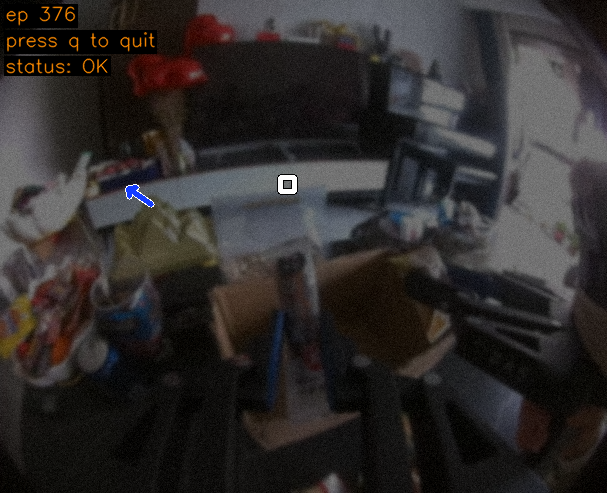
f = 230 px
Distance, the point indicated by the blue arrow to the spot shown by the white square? 36.5 inches
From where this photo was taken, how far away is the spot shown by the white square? 51.3 inches
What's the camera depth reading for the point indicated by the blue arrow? 38.6 inches
